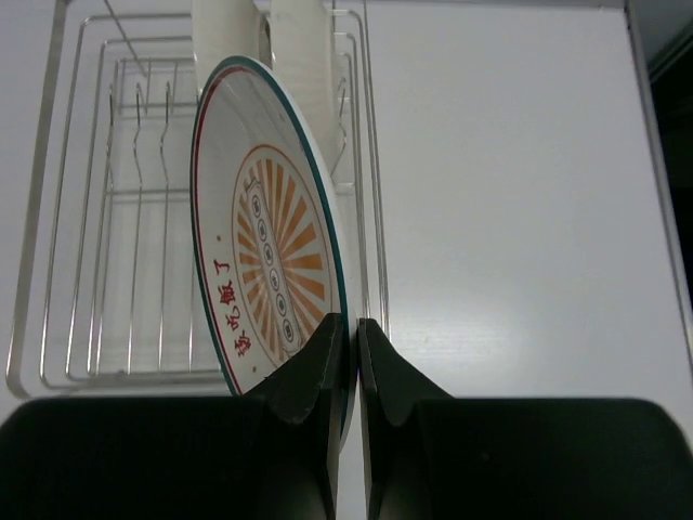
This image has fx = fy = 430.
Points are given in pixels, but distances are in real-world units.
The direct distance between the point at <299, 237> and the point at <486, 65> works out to 47.0 cm.
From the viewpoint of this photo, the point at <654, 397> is 45.2 cm away.
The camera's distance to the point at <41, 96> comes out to 50.9 cm.
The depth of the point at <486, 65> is 54.3 cm.
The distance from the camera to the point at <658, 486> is 3.0 cm.
